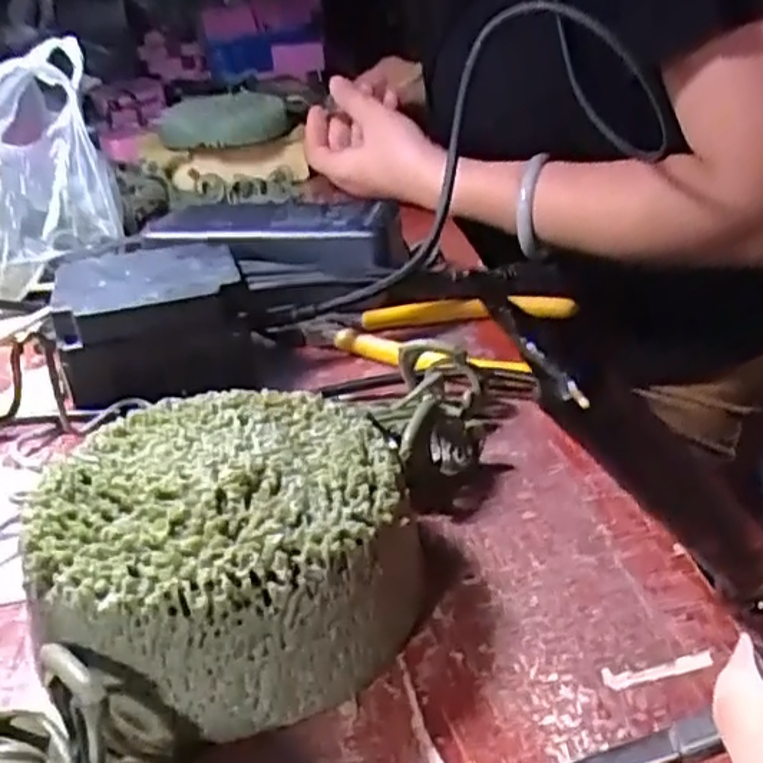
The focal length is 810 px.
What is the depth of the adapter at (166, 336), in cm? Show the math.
Edges: (53, 330), (248, 302)
Actual size ≈ 8.9 cm
Size in the image = sqrt((248 - 53)^2 + (330 - 302)^2) = 197 px
Distance = focal length * actual size / size in the image = 810 * 8.9 / 197 = 36.6 cm
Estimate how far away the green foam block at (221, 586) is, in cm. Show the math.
Edges: (22, 566), (422, 566)
Actual size ≈ 11.3 cm
Size in the image = 422 - 22 = 400 px
Distance = focal length * actual size / size in the image = 810 * 11.3 / 400 = 22.9 cm
